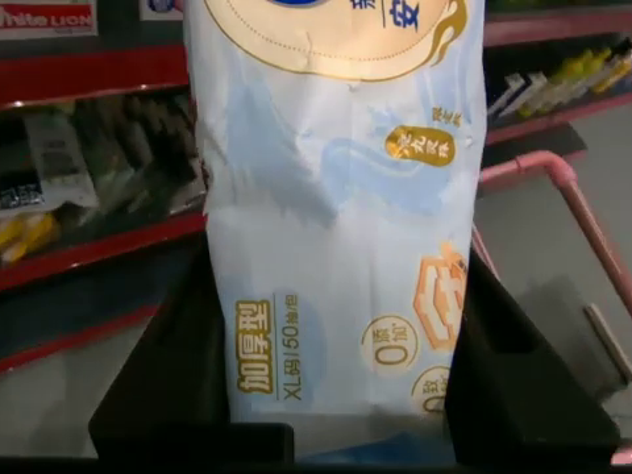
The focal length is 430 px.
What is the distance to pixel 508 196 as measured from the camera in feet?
5.94

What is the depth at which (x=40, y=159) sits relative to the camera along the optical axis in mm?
643

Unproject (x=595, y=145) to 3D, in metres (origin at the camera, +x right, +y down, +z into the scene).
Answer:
(1.356, -0.445, 2.201)

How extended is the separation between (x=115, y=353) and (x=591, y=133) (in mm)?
2336

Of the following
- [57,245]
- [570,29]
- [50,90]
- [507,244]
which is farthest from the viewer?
[507,244]

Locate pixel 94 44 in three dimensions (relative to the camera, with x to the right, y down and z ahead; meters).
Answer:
(-0.209, -0.181, 0.393)

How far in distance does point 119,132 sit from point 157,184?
12.0 cm

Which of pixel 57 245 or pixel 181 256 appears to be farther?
pixel 181 256

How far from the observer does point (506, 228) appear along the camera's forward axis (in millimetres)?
1775

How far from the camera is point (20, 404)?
0.99 m

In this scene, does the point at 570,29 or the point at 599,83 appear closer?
the point at 570,29

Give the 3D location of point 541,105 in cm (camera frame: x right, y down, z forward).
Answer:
(62.4, -36.4, 124.8)

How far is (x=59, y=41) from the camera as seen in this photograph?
1.246ft

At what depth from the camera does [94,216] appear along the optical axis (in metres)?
0.69

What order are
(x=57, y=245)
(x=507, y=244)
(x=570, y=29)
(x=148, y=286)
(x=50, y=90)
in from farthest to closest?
(x=507, y=244) → (x=148, y=286) → (x=570, y=29) → (x=57, y=245) → (x=50, y=90)

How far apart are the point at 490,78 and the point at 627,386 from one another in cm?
136.8

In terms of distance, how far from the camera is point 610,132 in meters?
2.29

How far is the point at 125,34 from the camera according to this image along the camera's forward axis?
1.345ft

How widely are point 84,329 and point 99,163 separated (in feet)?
1.67

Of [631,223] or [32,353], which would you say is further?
[631,223]

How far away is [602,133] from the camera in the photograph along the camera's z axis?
225.8cm

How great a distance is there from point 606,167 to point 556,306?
88.4 centimetres

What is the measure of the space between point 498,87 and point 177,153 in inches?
31.37
